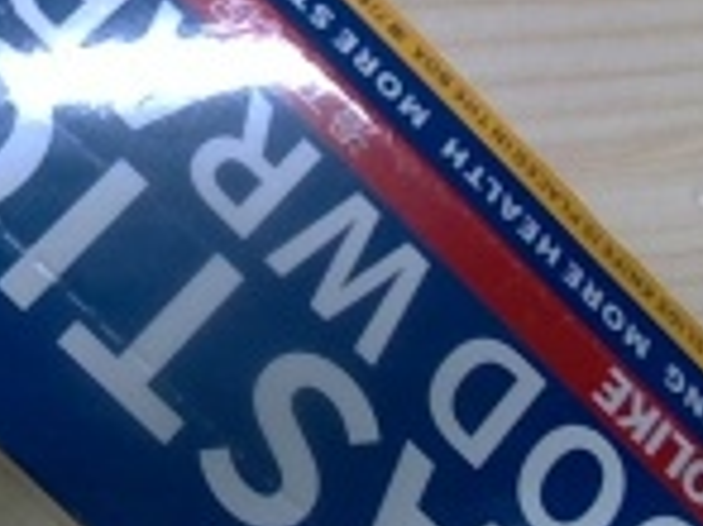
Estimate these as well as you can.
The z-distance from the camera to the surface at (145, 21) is 0.078 m.
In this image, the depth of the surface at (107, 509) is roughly 0.073 m.
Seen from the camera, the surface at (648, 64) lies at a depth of 0.169 m.
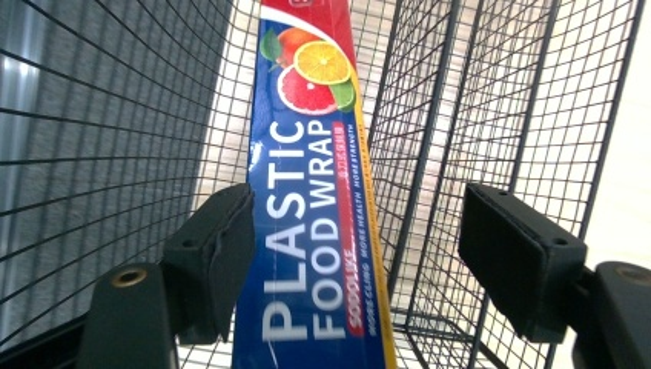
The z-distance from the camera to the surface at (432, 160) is 0.317 m.
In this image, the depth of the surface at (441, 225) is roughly 0.323 m.
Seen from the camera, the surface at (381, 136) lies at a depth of 0.311 m.
